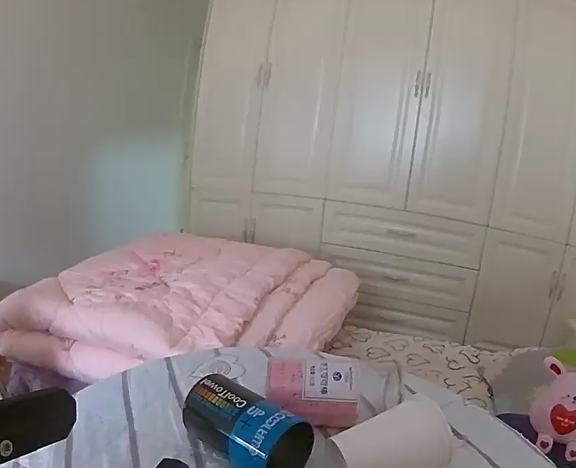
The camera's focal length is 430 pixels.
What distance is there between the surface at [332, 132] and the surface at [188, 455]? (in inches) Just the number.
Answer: 72.4
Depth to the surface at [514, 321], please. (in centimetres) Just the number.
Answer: 179.3
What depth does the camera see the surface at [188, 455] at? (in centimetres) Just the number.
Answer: 34.3
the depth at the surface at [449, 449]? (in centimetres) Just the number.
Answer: 30.1
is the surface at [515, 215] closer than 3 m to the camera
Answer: Yes
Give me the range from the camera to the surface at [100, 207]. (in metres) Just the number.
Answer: 2.798
